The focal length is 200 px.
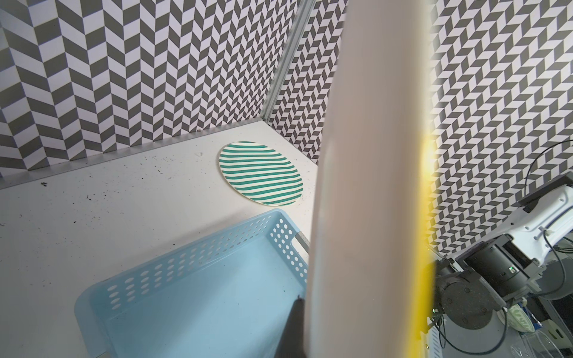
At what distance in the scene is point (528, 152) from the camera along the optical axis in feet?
1.784

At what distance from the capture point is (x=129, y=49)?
0.342 metres

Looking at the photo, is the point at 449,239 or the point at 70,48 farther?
the point at 449,239

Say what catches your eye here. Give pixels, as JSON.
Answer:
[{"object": "yellow striped plate", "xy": [366, 186]}]

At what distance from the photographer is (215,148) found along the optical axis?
587 mm

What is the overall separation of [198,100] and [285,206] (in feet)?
1.147

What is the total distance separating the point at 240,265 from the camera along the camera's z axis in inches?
15.33

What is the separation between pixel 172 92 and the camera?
1.485 ft

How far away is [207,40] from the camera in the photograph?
444mm

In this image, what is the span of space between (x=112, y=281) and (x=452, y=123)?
0.809 metres

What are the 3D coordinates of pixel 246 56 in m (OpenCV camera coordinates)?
(-0.149, -0.346, 0.565)

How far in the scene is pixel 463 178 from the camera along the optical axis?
24.89 inches

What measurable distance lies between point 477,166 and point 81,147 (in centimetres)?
96.5

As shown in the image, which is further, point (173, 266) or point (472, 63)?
point (472, 63)

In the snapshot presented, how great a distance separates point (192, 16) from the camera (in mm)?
389

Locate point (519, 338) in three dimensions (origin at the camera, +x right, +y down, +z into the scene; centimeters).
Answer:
(68.3, 43.9, 61.8)

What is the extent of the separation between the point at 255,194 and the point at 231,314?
0.275m

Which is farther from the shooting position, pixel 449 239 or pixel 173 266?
pixel 449 239
